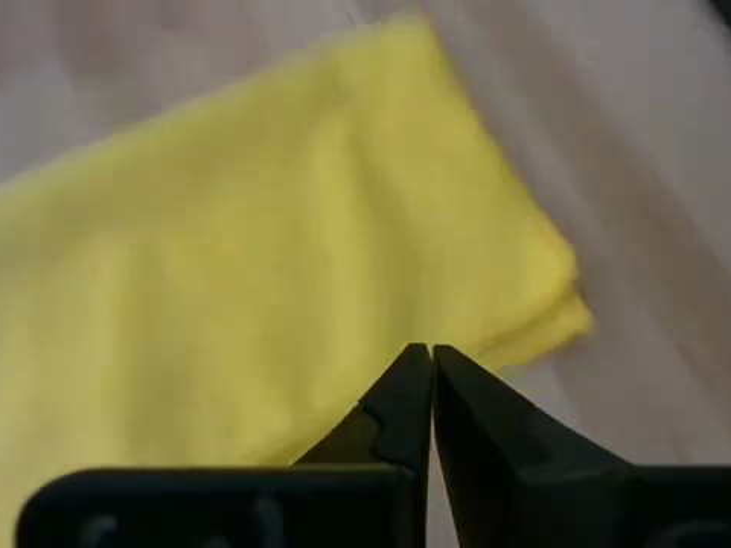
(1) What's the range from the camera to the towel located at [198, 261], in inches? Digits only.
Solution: 7.7
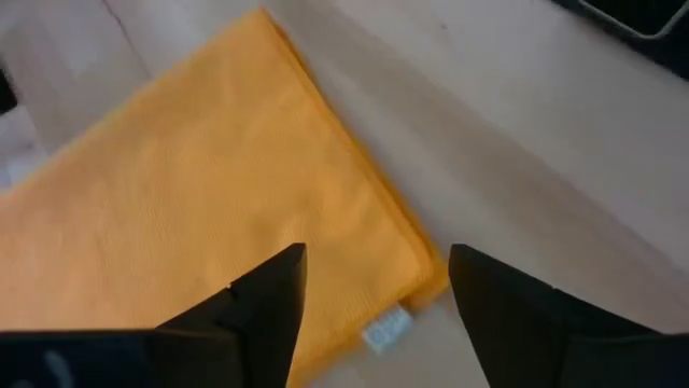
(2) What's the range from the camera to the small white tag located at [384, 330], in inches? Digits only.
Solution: 5.9
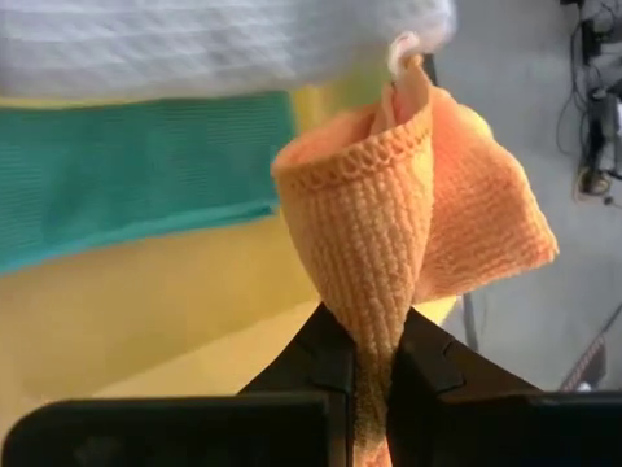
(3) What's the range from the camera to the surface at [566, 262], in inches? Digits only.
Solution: 94.8
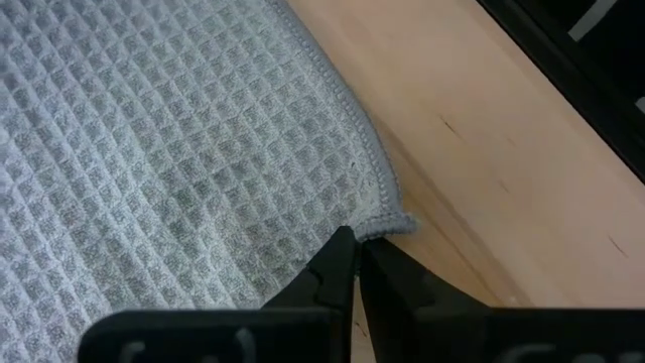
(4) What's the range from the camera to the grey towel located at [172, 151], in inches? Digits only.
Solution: 4.7
